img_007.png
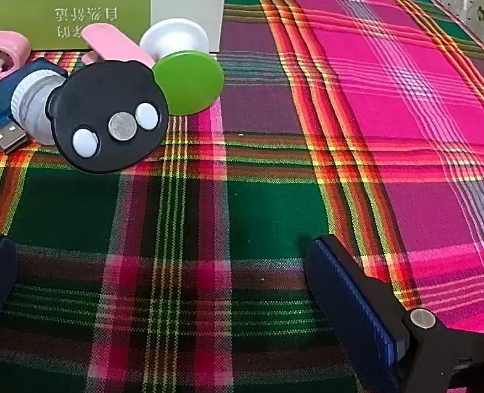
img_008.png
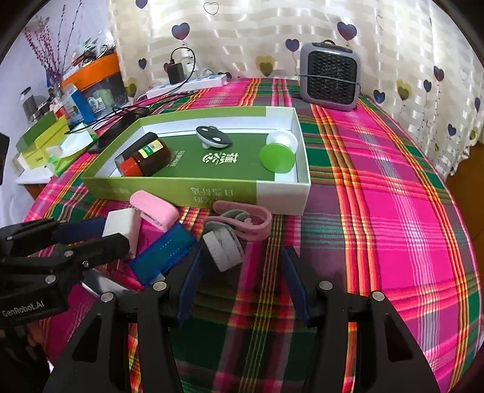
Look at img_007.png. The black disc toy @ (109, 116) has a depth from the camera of 12 cm.
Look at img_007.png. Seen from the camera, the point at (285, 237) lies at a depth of 13 cm.
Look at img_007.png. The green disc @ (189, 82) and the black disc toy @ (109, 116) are 4 cm apart.
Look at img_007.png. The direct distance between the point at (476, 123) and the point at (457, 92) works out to 3 cm.
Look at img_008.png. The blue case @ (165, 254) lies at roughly 12 cm from the camera.
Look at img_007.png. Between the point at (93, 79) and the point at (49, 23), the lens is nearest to the point at (93, 79).
